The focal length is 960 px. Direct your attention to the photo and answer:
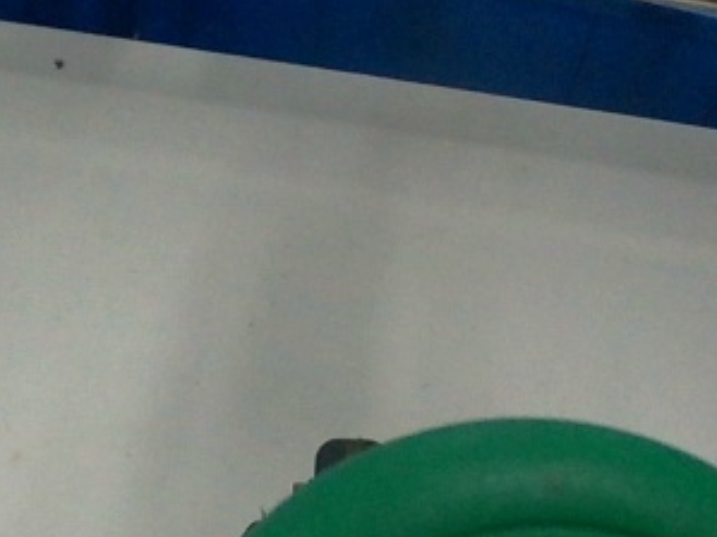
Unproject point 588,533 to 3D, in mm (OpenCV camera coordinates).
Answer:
(16, 18, 66)

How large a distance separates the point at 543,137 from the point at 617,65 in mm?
341

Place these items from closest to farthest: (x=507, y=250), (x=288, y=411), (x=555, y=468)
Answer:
1. (x=555, y=468)
2. (x=288, y=411)
3. (x=507, y=250)

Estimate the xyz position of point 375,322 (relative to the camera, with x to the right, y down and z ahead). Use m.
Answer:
(0.006, 0.020, 0.346)

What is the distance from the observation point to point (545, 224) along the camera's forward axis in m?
0.390

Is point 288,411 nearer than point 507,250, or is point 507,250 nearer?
point 288,411

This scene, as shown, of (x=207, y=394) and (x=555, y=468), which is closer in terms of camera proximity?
(x=555, y=468)

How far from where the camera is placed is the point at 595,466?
6.9cm

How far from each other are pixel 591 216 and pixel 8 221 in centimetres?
22.9

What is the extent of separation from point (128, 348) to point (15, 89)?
0.155 meters

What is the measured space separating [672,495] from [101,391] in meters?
0.270

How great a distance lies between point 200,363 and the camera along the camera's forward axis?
32.7 centimetres

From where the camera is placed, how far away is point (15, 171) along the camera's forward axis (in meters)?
0.385

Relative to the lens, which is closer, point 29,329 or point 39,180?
point 29,329

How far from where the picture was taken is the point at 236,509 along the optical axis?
28.9 centimetres

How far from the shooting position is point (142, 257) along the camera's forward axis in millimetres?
358

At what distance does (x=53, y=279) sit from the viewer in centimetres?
34.8

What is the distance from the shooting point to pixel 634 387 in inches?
13.24

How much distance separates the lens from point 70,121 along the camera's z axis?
40.8cm

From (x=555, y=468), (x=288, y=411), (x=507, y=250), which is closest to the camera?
(x=555, y=468)

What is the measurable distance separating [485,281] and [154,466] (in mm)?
143

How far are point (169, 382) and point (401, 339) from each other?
3.25 inches

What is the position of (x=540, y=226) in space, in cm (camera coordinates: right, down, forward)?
(7.2, -1.6, 38.9)
